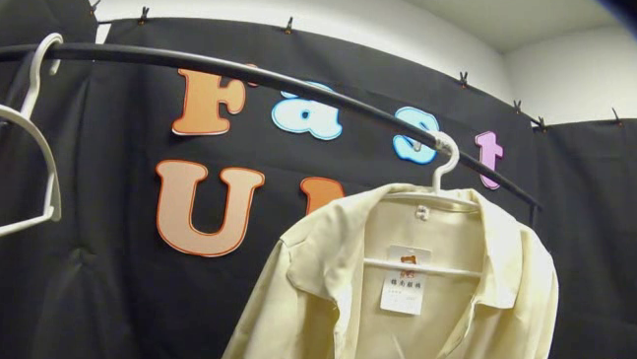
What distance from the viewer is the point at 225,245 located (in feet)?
3.162

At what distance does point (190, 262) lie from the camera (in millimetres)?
939

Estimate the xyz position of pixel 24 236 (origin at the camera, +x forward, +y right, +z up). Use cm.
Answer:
(54.0, -75.2, -11.5)

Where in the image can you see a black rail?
(248,75)

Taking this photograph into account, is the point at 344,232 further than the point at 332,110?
No

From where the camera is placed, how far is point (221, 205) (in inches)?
38.62

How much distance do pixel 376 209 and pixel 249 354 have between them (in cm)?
26.5

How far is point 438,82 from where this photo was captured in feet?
4.516

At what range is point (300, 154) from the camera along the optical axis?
1079 mm

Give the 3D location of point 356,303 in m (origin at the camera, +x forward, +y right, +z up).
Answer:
(0.364, 0.054, -0.170)

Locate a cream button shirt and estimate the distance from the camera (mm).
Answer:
(386, 356), 354 mm

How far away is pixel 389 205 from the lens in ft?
1.346

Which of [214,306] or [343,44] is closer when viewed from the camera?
[214,306]

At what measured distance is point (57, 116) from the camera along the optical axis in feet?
2.297

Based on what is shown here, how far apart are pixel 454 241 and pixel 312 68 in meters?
1.016

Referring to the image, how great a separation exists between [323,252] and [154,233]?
789 mm

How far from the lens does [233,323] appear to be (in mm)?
940

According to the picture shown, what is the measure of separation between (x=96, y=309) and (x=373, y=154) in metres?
1.178

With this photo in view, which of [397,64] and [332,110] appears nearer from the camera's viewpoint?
[332,110]
